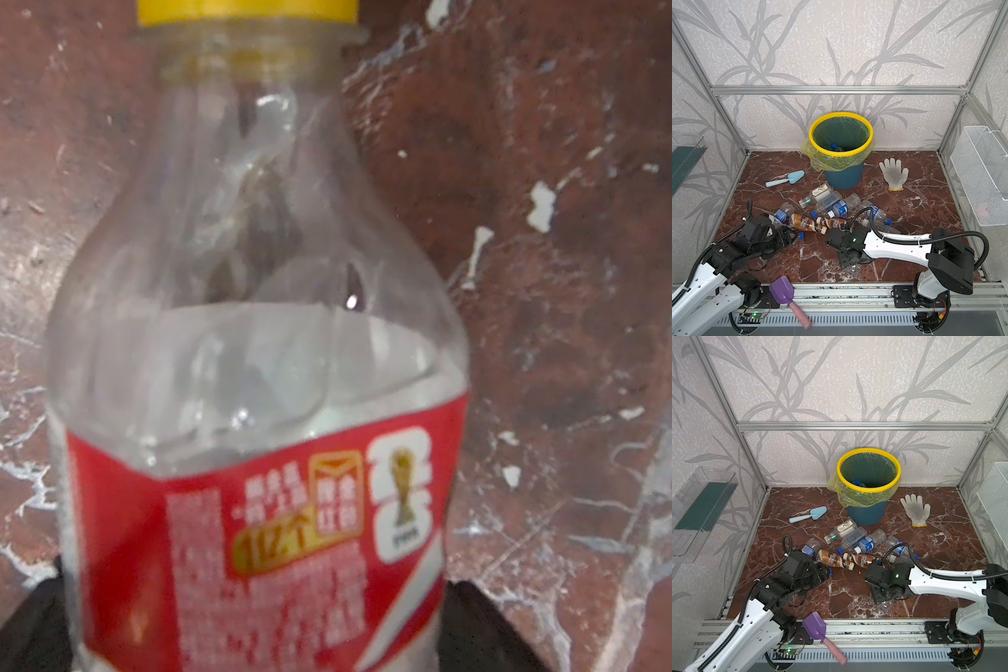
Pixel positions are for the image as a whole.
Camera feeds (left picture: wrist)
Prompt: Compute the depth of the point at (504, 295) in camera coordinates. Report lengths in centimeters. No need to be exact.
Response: 12

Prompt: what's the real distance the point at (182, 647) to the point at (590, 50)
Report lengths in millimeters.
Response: 112

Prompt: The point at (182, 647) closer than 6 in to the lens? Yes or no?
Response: yes

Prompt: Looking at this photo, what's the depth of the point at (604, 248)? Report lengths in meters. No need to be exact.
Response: 0.12

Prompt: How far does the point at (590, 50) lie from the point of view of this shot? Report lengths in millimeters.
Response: 109

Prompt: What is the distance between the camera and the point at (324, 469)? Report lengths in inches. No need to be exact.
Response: 3

